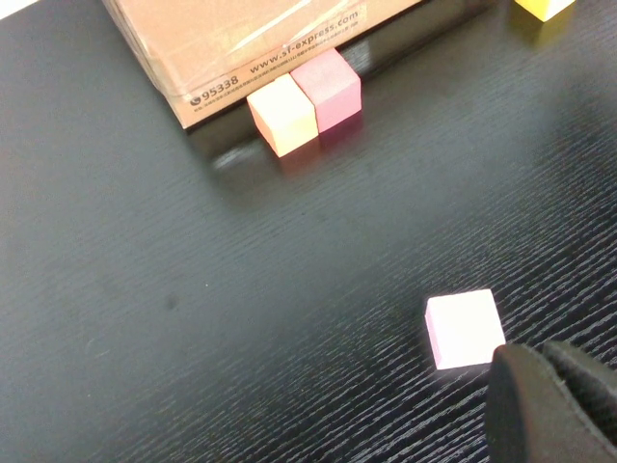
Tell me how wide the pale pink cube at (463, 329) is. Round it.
5 centimeters
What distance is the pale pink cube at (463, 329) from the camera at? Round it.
34 centimeters
